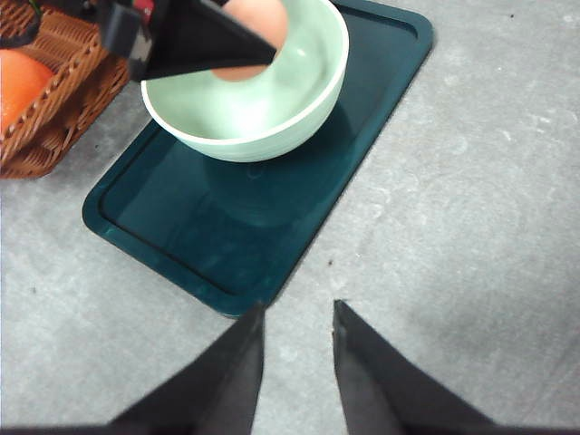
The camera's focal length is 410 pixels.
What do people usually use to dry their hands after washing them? A towel
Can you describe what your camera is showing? I see a pale green bowl on a dark teal tray on a grey surface, with a black gripper holding a round, light brown object at the bowl and part of a wicker basket holding something orange in the corner.
Quick check: how far is the tray at pixel (x=271, y=227) from the green bowl at pixel (x=264, y=117)? 3.4 in
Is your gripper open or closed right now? It's open.
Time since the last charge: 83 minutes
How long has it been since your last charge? 83 minutes
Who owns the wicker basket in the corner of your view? I can't tell from the photo who owns the basket.
